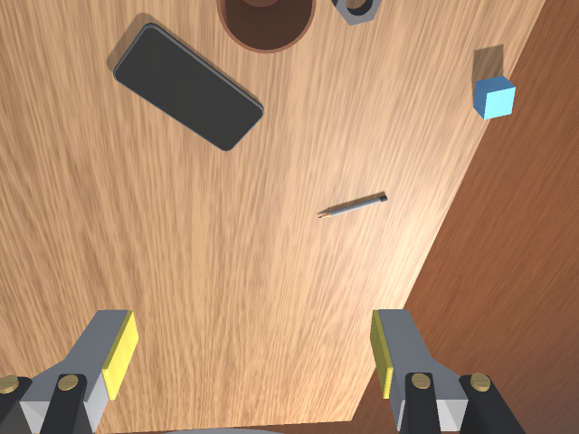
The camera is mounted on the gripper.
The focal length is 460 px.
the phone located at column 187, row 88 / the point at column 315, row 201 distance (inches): 9
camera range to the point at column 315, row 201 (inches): 23
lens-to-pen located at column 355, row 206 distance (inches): 24
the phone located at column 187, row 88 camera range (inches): 18
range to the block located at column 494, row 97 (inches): 19
